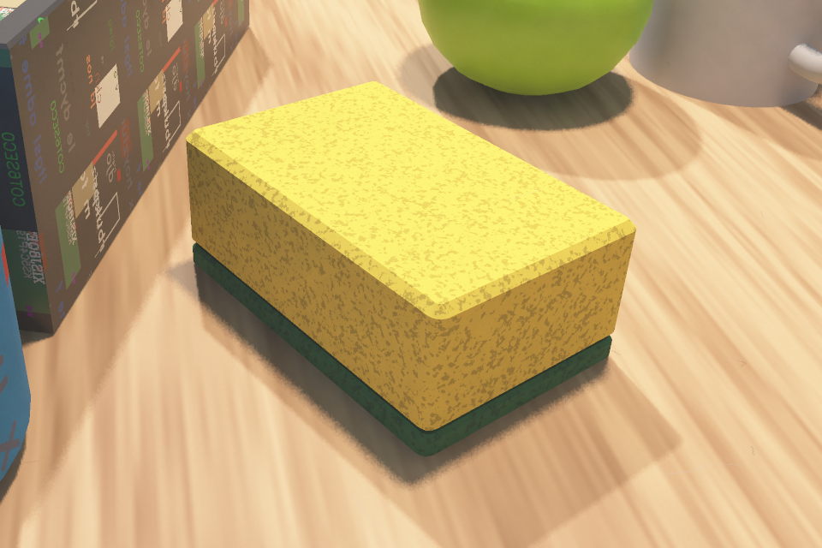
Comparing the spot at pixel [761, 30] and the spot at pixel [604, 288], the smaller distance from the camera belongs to the spot at pixel [604, 288].
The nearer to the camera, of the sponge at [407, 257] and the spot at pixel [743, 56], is the sponge at [407, 257].
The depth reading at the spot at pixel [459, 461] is 20.8 cm.
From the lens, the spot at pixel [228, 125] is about 24.5 cm away.
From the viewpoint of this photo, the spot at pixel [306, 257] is 21.6 cm away.
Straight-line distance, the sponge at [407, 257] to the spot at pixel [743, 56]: 20.9 cm.
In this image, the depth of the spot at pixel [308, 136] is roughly 24.3 cm.
